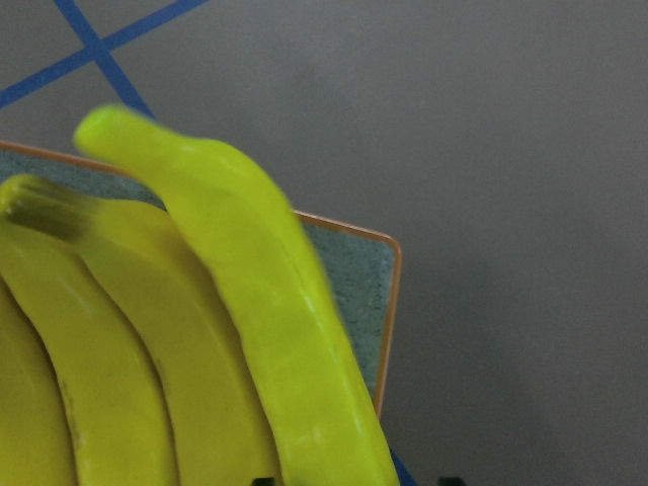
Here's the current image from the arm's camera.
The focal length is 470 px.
What's the distance to the spot at pixel (477, 48) from the camera position?
a) 78.6 cm b) 29.9 cm c) 48.5 cm
b

Depth estimate for the spot at pixel (523, 253), please.
a) 26.5 cm b) 16.3 cm c) 43.1 cm d) 10.0 cm
a

Give me the range from the camera to the spot at pixel (356, 327).
a) 11.0 cm b) 6.4 cm c) 3.7 cm d) 18.9 cm
d

How far back from the lens is the spot at pixel (493, 444)?
a) 23.7 cm b) 48.2 cm c) 11.6 cm
a

Estimate depth: the spot at pixel (613, 170).
a) 60.9 cm b) 131.1 cm c) 28.3 cm d) 13.2 cm
c

The spot at pixel (532, 280) farther than the spot at pixel (180, 233) by?
a) 6.2 cm b) 10.4 cm c) 3.7 cm
b

